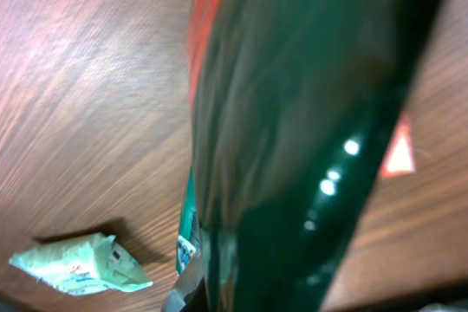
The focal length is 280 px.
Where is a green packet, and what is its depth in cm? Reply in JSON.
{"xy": [84, 265], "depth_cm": 24.1}
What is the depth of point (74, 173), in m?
0.23
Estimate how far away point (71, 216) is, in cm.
26.1
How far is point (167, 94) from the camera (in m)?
0.18
